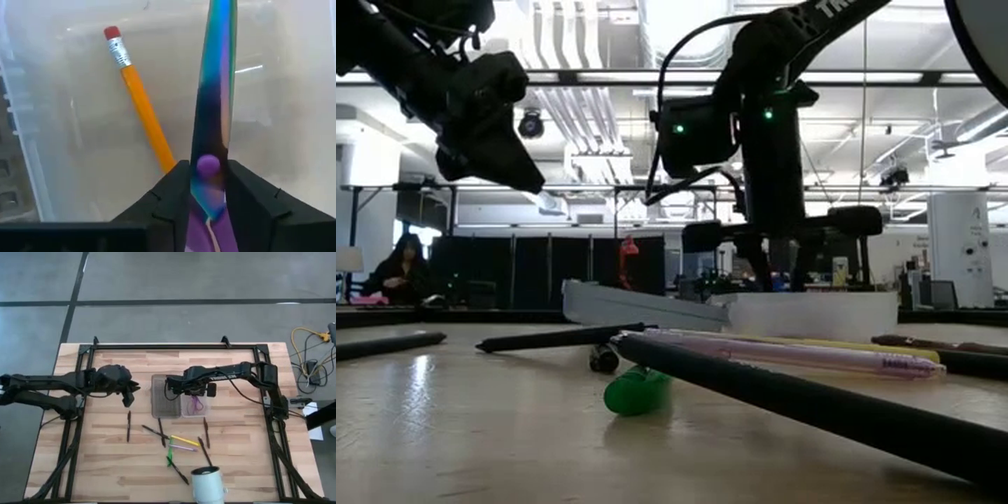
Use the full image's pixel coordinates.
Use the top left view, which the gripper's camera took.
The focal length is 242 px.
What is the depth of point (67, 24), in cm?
11.9
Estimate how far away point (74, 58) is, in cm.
12.1
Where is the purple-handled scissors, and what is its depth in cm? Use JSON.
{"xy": [214, 88], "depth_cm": 9.9}
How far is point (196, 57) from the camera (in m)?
0.13
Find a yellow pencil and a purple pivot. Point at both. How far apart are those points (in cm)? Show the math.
Yellow pencil: pixel (139, 103), depth: about 12.2 cm
Purple pivot: pixel (208, 164), depth: about 10.4 cm
Gap in the image plane: about 4.4 cm
Depth gap = 12.2 - 10.4 = 1.8 cm
Total distance = sqrt(gap in the image plane^2 + depth gap^2) = sqrt(4.4^2 + 1.8^2) = 4.8 cm
